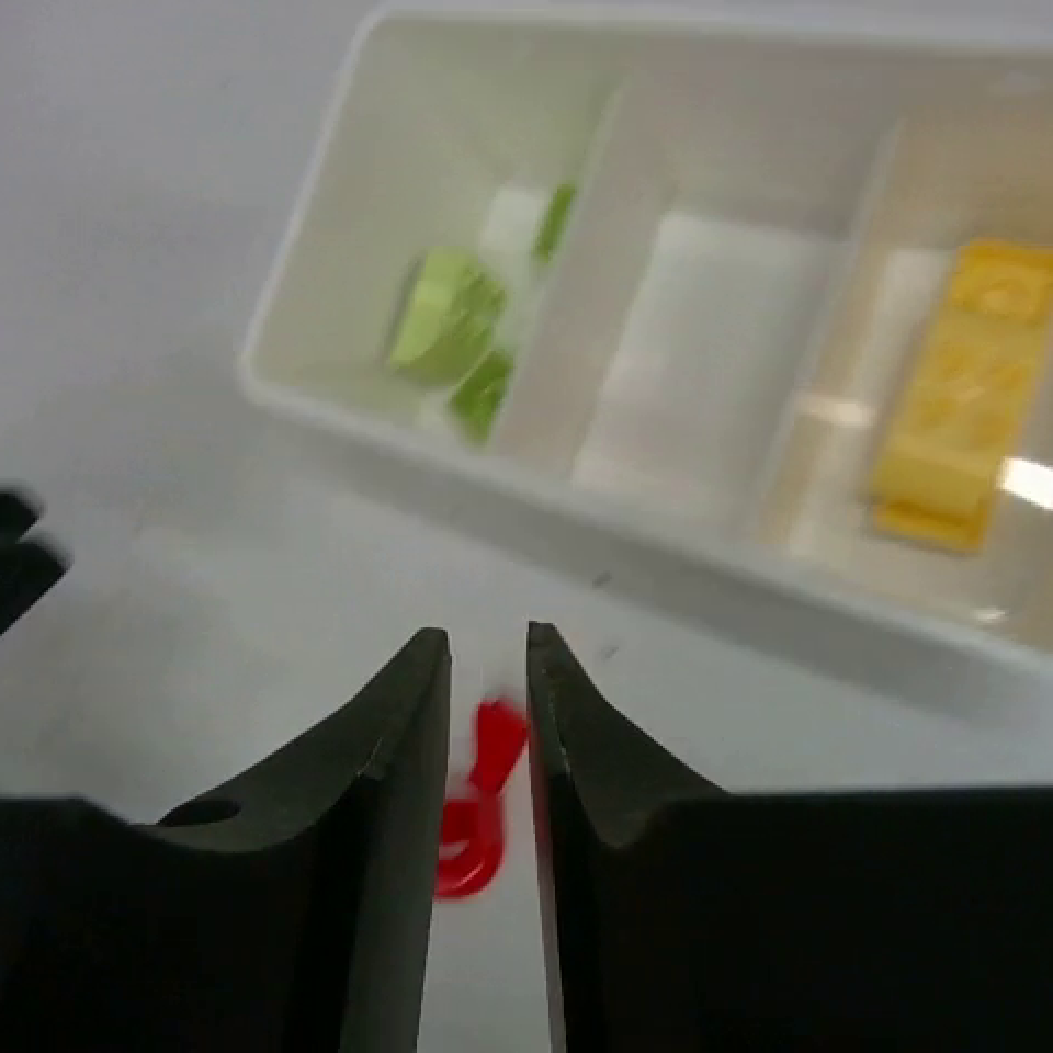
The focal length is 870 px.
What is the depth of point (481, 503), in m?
0.35
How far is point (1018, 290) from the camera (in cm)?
26.8
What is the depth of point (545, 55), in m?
0.28
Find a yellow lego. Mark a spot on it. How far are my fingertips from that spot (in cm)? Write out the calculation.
Where the fingertips would meet: at (487, 645), depth ≈ 14.9 cm
Yellow lego: at (959, 417), depth ≈ 25.0 cm
Ahead = object depth − fingertip depth = 25.0 − 14.9 = 10.1 cm
Right of the fingertips ≈ 13.3 cm
Down from the fingertips ≈ -5.2 cm
Straight-line distance = √(ahead² + right² + down²) = √(10.1² + 13.3² + (-5.2)²) = 17.5 cm
